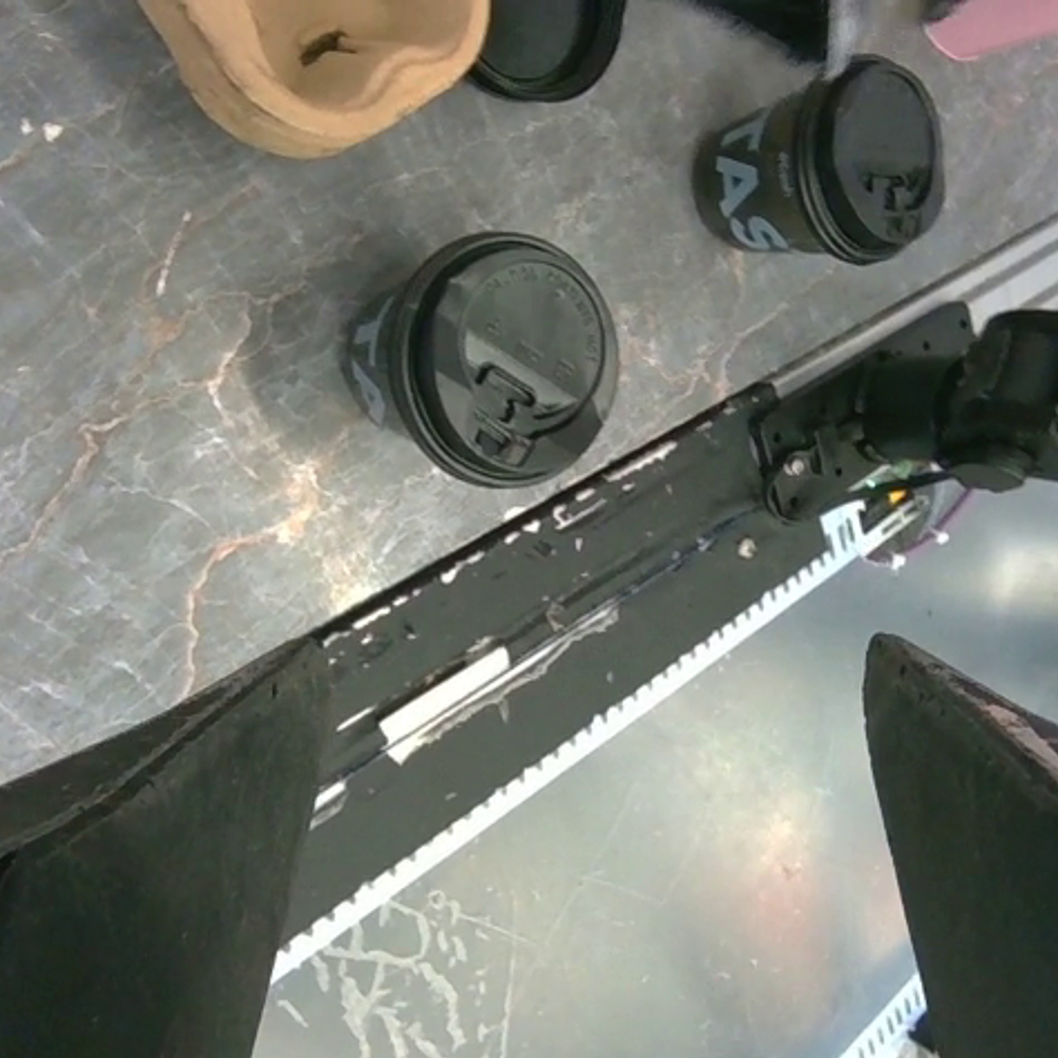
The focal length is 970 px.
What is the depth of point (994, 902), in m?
0.099
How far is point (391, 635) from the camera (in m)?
0.435
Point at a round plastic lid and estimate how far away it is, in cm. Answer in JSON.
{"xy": [882, 168], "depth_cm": 42.8}
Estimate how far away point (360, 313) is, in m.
0.405
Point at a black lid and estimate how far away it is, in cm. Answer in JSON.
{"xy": [507, 373], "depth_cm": 33.8}
